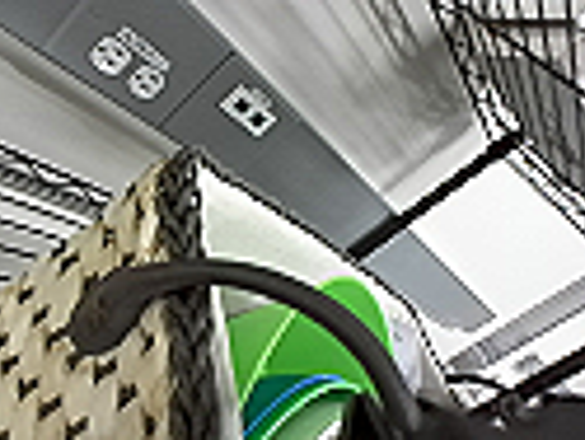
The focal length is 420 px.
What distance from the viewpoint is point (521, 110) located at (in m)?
0.540

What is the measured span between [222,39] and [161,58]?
0.063 meters

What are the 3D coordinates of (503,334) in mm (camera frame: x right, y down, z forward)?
(960, 523, 1866)

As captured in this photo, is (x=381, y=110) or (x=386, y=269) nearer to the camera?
(x=381, y=110)

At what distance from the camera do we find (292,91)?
0.549m

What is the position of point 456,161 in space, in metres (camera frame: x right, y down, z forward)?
(0.305, -0.109, 0.775)

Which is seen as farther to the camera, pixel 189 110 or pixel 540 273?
pixel 540 273

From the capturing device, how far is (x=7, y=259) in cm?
56.8

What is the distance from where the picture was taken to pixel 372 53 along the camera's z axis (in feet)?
1.813

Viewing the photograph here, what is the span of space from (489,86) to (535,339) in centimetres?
193.5

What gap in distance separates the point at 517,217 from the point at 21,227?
3.239 feet

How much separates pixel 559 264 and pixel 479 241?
0.549 meters

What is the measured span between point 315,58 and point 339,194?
21.5 cm

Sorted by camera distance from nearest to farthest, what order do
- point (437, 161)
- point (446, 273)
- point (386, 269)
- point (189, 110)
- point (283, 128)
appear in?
1. point (189, 110)
2. point (283, 128)
3. point (437, 161)
4. point (386, 269)
5. point (446, 273)

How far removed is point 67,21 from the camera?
14.34 inches

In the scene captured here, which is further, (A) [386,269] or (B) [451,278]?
(B) [451,278]

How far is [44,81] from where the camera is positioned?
43.6 cm

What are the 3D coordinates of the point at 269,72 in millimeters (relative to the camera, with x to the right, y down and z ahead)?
(-28, -180, 518)

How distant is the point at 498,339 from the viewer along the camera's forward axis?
1.884 meters

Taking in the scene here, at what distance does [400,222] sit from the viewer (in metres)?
0.742

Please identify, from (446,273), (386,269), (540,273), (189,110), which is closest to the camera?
(189,110)

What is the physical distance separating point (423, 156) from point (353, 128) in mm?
176

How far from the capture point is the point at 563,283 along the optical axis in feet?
5.023
